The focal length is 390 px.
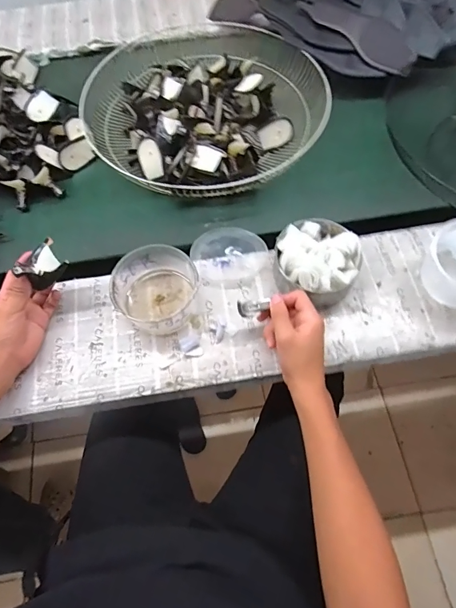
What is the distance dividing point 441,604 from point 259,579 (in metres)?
1.072

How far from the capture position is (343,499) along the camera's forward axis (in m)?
0.399

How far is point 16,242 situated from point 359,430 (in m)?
1.128

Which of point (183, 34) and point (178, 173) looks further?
point (183, 34)

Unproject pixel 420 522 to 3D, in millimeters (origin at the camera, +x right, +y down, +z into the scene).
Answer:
(604, 684, 1199)

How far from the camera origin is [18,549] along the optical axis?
0.860 m

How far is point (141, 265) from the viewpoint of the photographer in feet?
1.871

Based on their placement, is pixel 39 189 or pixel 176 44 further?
pixel 176 44

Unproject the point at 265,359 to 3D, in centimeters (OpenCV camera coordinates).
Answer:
(5.1, 7.7, 53.2)

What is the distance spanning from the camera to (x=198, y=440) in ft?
4.228

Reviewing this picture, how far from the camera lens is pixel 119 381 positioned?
0.522m

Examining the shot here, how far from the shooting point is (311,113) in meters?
0.732

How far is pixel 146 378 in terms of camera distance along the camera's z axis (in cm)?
52.8

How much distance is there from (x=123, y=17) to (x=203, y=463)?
1280 mm

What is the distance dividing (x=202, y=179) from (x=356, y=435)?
0.995 m

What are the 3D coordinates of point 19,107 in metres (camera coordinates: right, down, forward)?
(-0.401, -0.376, 0.750)

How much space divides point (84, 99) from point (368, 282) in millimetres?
606

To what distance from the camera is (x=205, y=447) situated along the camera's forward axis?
130.7 centimetres

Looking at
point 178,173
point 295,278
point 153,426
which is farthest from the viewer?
point 153,426

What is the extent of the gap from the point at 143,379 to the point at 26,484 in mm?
1060

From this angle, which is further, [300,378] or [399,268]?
[399,268]

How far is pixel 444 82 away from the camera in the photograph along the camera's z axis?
0.755 metres

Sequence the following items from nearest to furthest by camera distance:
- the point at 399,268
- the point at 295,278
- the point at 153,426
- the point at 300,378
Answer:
1. the point at 300,378
2. the point at 295,278
3. the point at 399,268
4. the point at 153,426
